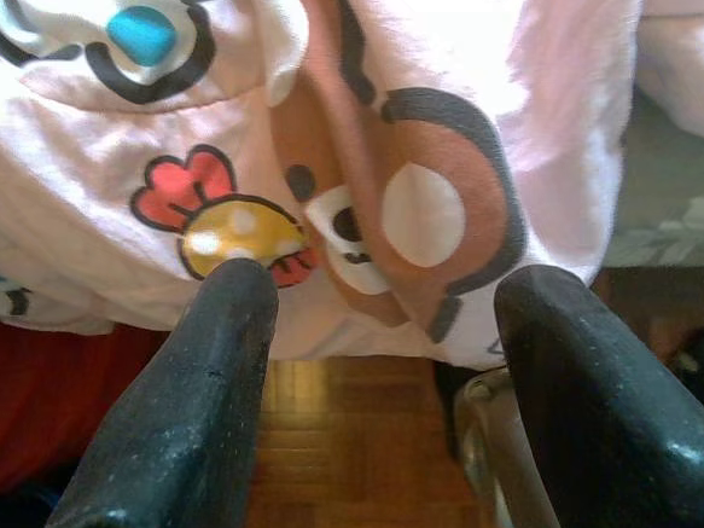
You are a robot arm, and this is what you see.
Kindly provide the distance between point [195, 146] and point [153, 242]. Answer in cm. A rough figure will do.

6

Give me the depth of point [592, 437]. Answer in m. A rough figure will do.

0.07

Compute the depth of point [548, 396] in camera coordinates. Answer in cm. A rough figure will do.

8

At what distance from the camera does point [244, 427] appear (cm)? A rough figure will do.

7

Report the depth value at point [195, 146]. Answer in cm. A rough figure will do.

20

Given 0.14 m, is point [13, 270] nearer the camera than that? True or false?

False

